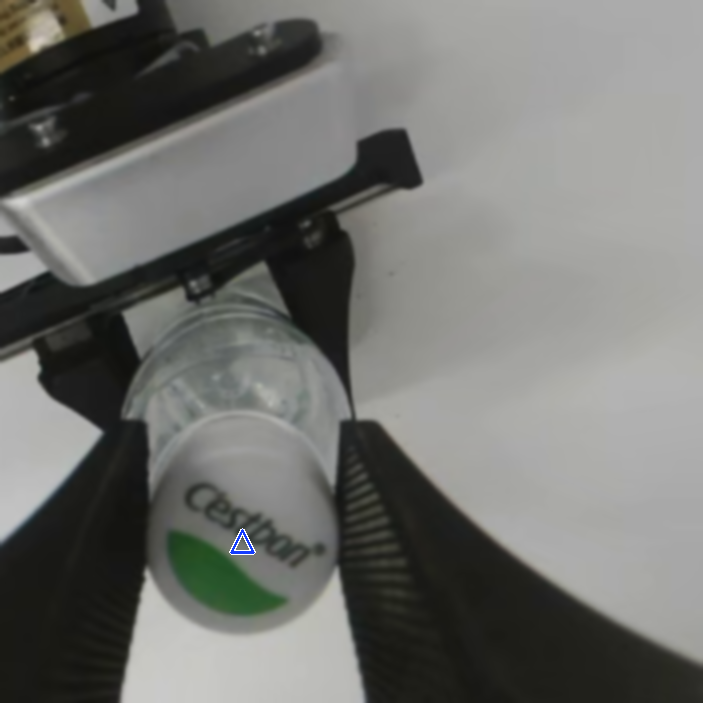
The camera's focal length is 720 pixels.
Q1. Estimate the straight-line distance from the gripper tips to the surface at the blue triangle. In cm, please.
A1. 2.1 centimeters.

